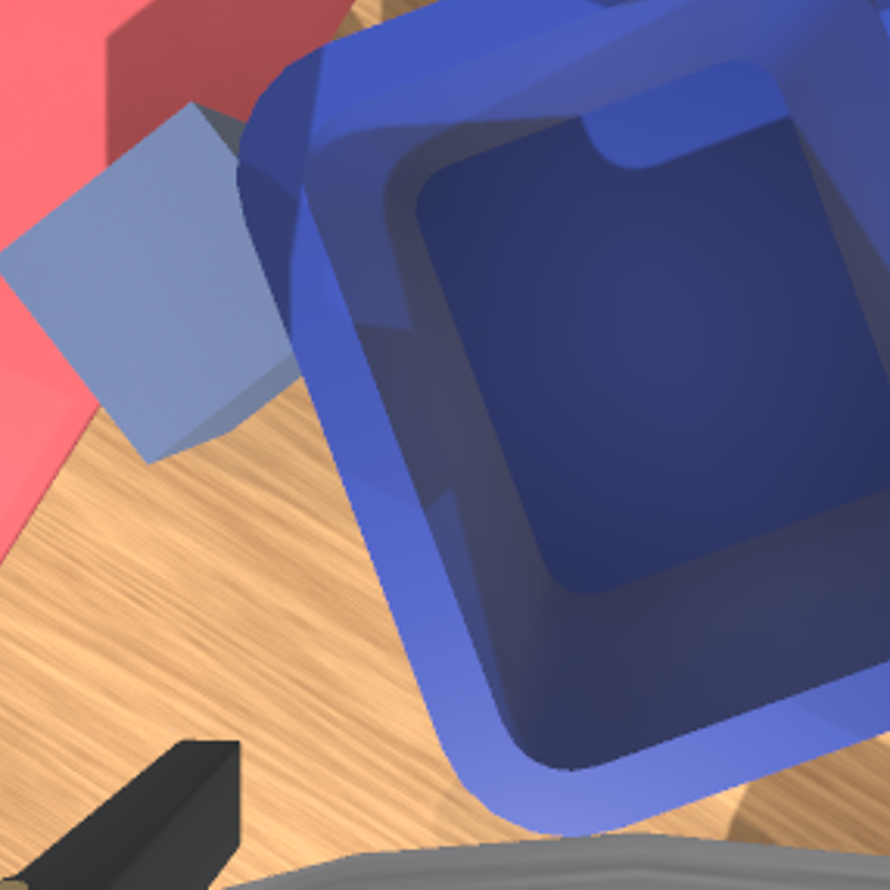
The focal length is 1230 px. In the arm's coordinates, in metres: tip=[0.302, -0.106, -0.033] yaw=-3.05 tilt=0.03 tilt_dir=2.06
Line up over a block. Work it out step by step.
Block: pixel (160, 287)
Going straight down, the gripper lands at: (636, 764)
Error right in the picture: about -0.074 m
Error up in the picture: about 0.057 m
Picture right, in the arm's axes = (cos(yaw), sin(yaw)) = (cos(-3.05), sin(-3.05)) = (-0.996, -0.091)
Picture up, in the arm's axes = (-sin(yaw), cos(yaw)) = (0.091, -0.996)
Move = error right * picture right + error up * picture up = -0.074 * (-0.996, -0.091) + 0.057 * (0.091, -0.996) = (0.079, -0.050) m
Target = tip + move = (0.302, -0.106) + (0.079, -0.050) = (0.381, -0.156) m
Distance to move = sqrt(0.079^2 + (-0.050)^2) = 0.093 m
Lined up before moving (within 0.02 m)? 0.093 >= 0.02, so no
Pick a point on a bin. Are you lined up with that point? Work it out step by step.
Bin: pixel (689, 356)
Going straight down, the gripper lands at: (636, 764)
Error right in the picture: about 0.011 m
Error up in the picture: about 0.043 m
Picture right, in the arm's axes = (cos(yaw), sin(yaw)) = (cos(-3.05), sin(-3.05)) = (-0.996, -0.091)
Picture up, in the arm's axes = (-sin(yaw), cos(yaw)) = (0.091, -0.996)
Move = error right * picture right + error up * picture up = 0.011 * (-0.996, -0.091) + 0.043 * (0.091, -0.996) = (-0.007, -0.044) m
Target = tip + move = (0.302, -0.106) + (-0.007, -0.044) = (0.295, -0.150) m
Distance to move = sqrt((-0.007)^2 + (-0.044)^2) = 0.045 m
Lined up (within 0.02 m)? 0.045 >= 0.02, so no
